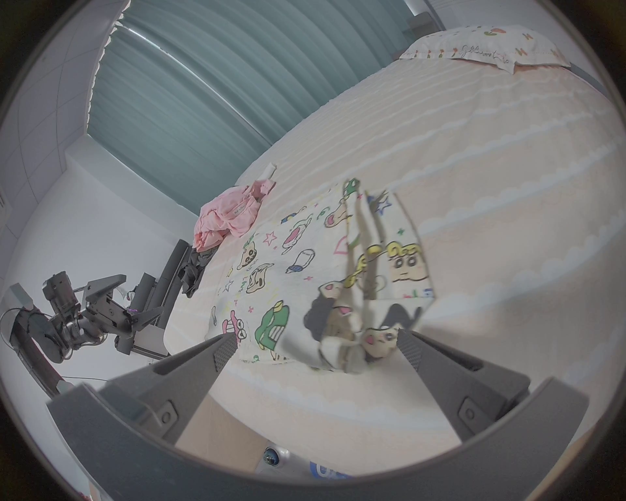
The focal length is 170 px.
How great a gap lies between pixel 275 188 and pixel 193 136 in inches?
65.52

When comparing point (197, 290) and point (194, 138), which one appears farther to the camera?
point (194, 138)

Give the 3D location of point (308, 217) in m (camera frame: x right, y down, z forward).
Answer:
(-0.006, -0.047, 0.235)

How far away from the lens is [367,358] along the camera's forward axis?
0.345 feet

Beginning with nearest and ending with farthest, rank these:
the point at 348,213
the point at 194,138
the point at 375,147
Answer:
the point at 348,213 → the point at 375,147 → the point at 194,138

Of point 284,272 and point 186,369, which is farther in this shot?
point 284,272

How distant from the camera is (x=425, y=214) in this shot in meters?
0.146

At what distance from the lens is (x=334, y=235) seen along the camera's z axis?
16.8 cm

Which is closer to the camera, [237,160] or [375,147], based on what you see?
[375,147]

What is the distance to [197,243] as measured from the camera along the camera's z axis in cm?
57.0

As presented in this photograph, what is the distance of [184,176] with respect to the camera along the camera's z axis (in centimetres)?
166.7

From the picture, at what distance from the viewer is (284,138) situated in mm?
1038

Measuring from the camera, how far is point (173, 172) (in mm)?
1594

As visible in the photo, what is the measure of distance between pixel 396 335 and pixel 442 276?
6.0 cm

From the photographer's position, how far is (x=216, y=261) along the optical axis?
0.525m

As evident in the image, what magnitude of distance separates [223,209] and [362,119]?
1.500 ft

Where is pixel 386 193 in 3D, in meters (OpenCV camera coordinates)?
(0.086, -0.067, 0.181)

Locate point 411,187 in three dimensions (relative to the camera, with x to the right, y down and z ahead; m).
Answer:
(0.115, -0.074, 0.172)

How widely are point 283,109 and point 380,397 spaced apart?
1.693m

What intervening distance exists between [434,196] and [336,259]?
0.123 metres

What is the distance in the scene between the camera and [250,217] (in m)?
0.452

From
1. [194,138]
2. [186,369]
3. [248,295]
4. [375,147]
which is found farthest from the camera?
[194,138]

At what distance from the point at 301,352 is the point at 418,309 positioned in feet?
0.275
